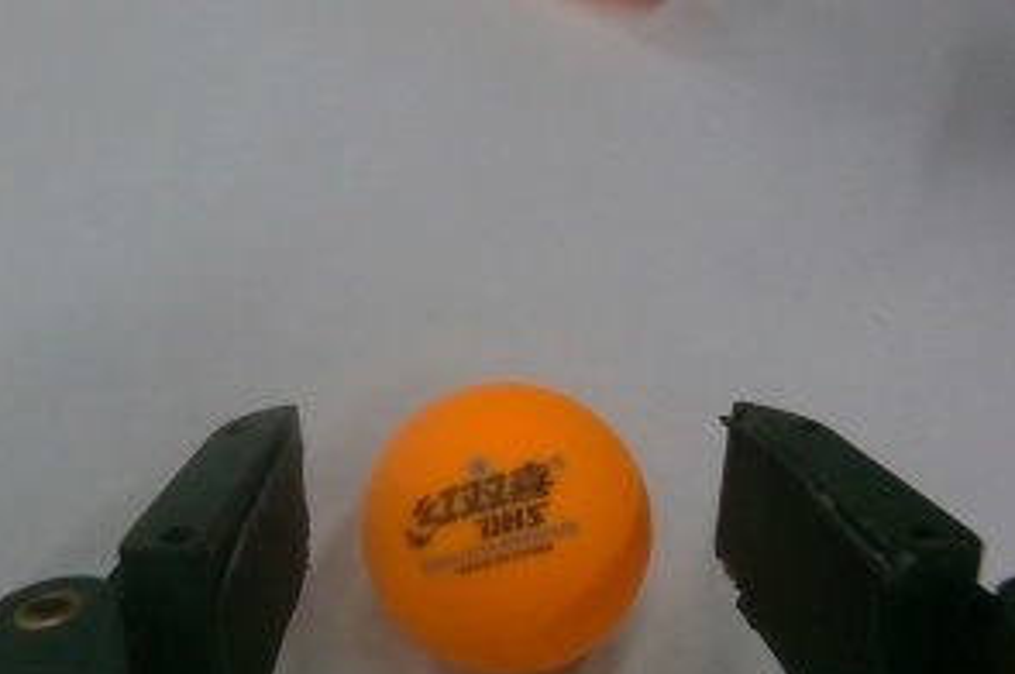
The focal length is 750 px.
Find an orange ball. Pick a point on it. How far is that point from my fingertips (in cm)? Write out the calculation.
Where the fingertips would meet: pixel (504, 462), depth ≈ 11.4 cm
Orange ball: pixel (507, 517), depth ≈ 8.7 cm
Forward = object depth − fingertip depth = 8.7 − 11.4 = -2.7 cm
Right of the fingertips ≈ -0.2 cm
Down from the fingertips ≈ 0.5 cm
Total distance = √(forward² + right² + down²) = √((-2.7)² + (-0.2)² + 0.5²) = 2.8 cm
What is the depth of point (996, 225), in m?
0.201
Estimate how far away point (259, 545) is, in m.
0.078
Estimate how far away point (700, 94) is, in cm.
21.8
